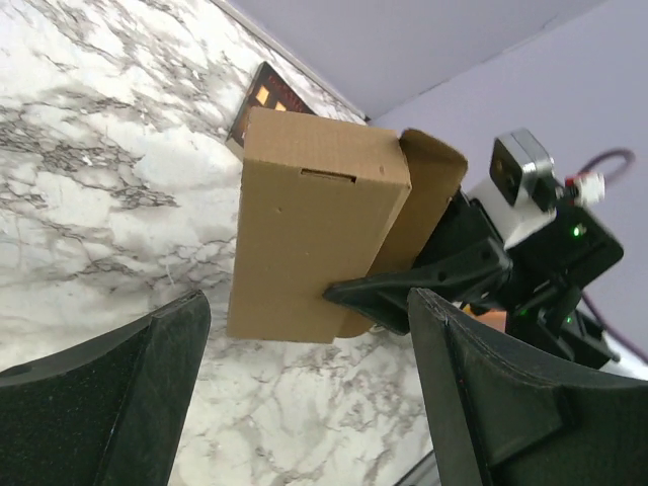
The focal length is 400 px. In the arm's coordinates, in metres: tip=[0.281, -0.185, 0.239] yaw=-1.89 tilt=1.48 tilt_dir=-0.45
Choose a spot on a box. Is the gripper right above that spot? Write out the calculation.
Box: at (327, 182)
Going straight down, the gripper lands at: (42, 380)
Offset right in the image ≈ 0.028 m
Offset up in the image ≈ 0.079 m
Image right, in the arm's axes = (cos(yaw), sin(yaw)) = (cos(-1.89), sin(-1.89)) = (-0.314, -0.949)
Image up, in the arm's axes = (-sin(yaw), cos(yaw)) = (0.949, -0.314)
Move = offset right × image right + offset up × image up = 0.028 × (-0.314, -0.949) + 0.079 × (0.949, -0.314) = (0.066, -0.051) m
Goal = tip + move = (0.281, -0.185) + (0.066, -0.051) = (0.347, -0.236) m
Length of the move = √(0.066² + (-0.051)²) = 0.083 m
Lined up (within 0.02 m)? 0.083 ≥ 0.02, so no
